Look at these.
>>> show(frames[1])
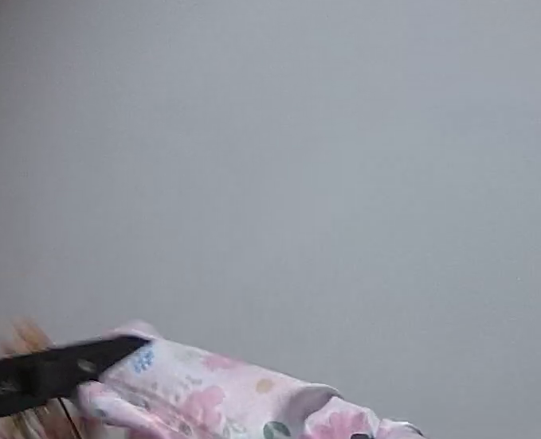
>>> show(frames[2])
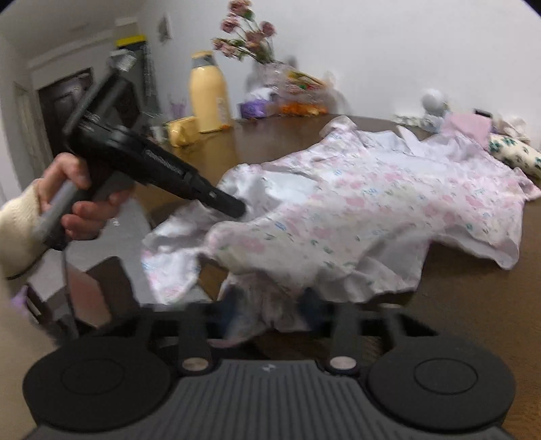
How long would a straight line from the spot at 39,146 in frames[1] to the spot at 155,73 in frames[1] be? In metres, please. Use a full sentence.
As the crow flies, the spot at 39,146 in frames[1] to the spot at 155,73 in frames[1] is 0.49 m.
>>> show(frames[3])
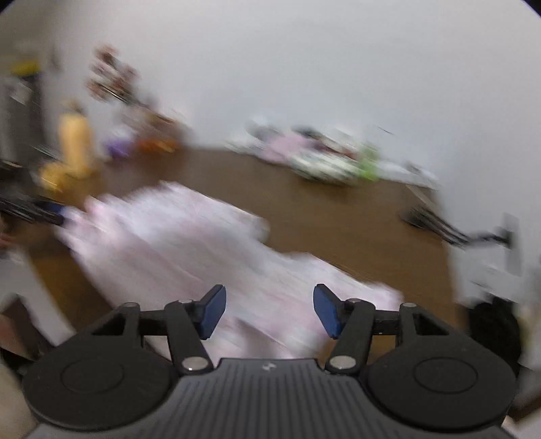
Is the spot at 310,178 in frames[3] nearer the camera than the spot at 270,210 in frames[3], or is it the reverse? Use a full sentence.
The nearer to the camera, of the spot at 310,178 in frames[3] and the spot at 270,210 in frames[3], is the spot at 270,210 in frames[3].
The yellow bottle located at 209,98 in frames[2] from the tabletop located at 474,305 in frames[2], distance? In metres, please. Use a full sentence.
distance from the yellow bottle located at 209,98 in frames[2] to the tabletop located at 474,305 in frames[2] is roughly 0.90 m
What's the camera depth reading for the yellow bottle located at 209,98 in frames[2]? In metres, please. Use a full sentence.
The z-distance from the camera to the yellow bottle located at 209,98 in frames[2] is 0.77 m.
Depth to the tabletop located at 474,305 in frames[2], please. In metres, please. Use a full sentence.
From the lens, the tabletop located at 474,305 in frames[2] is about 0.13 m away.
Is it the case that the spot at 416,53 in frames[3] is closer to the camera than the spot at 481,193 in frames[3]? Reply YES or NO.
YES
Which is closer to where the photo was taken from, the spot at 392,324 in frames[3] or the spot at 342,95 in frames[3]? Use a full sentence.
Between the spot at 392,324 in frames[3] and the spot at 342,95 in frames[3], the one closer to the camera is the spot at 392,324 in frames[3].
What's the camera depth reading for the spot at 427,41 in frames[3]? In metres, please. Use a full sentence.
From the lens, the spot at 427,41 in frames[3] is about 0.39 m away.
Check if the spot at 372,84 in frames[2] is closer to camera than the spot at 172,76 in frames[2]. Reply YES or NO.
YES
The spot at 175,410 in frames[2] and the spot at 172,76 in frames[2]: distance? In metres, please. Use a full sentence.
The segment joining the spot at 175,410 in frames[2] and the spot at 172,76 in frames[2] has a length of 2.69 m.
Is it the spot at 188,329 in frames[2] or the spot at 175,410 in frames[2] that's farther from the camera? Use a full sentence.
Comparing how far the spot at 188,329 in frames[2] and the spot at 175,410 in frames[2] are from the camera, the farther is the spot at 188,329 in frames[2].
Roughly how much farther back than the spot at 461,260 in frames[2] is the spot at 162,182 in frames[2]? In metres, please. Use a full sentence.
The depth gap between the spot at 461,260 in frames[2] and the farther spot at 162,182 in frames[2] is 0.04 m.
